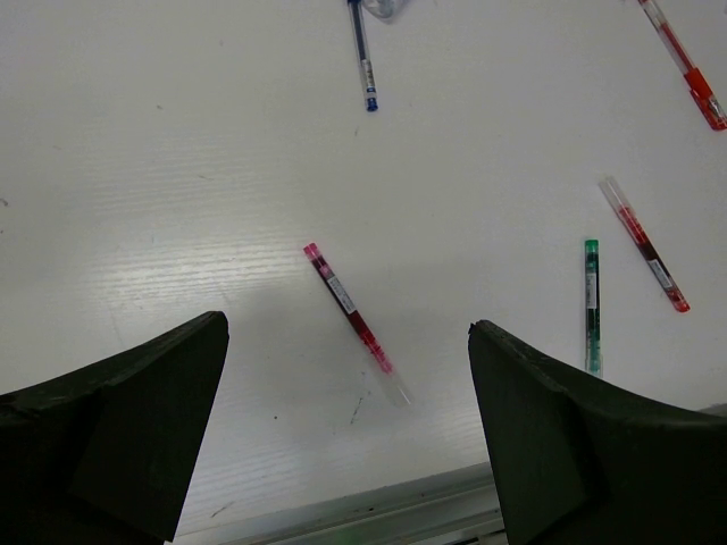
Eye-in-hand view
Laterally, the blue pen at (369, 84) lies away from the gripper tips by 0.009m to the right.
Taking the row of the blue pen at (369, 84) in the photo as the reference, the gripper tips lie below it.
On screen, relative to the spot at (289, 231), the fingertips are lower.
